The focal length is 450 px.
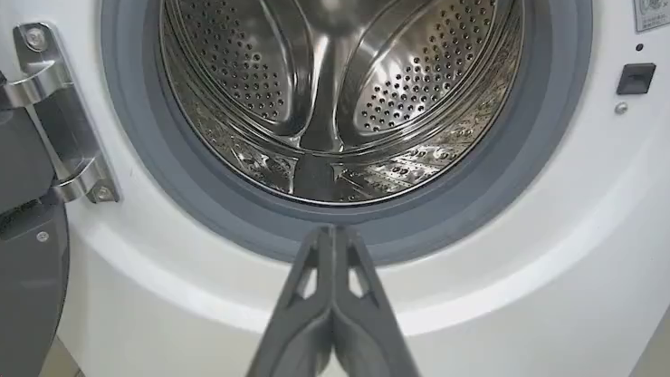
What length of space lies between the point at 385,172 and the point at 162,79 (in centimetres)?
22.9

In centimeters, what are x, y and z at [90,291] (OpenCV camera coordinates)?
(-22.8, 9.6, 40.5)

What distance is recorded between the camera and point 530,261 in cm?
40.6

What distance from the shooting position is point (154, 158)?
35.1 centimetres

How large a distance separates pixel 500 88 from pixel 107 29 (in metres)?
0.30

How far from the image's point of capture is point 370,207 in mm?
465

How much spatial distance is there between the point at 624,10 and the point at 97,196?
0.41 m

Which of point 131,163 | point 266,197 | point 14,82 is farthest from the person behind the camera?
point 266,197

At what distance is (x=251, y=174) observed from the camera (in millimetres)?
472

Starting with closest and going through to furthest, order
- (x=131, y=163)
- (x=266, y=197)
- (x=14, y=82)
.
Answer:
1. (x=14, y=82)
2. (x=131, y=163)
3. (x=266, y=197)

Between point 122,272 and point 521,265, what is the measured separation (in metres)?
0.36

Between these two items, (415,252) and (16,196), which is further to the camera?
(415,252)

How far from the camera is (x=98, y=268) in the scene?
39.0 centimetres

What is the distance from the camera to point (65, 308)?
0.42 m

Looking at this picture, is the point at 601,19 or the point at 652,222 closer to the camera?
the point at 601,19

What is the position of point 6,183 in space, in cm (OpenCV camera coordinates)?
(-21.3, -0.3, 28.5)

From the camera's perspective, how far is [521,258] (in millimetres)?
407

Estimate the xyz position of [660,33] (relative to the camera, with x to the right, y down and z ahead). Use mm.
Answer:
(220, -106, 298)

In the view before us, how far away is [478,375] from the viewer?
47.5 centimetres

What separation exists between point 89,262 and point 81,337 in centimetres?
11.1

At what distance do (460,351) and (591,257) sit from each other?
0.16m

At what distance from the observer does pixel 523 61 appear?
349 mm

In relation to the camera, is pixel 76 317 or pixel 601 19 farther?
pixel 76 317
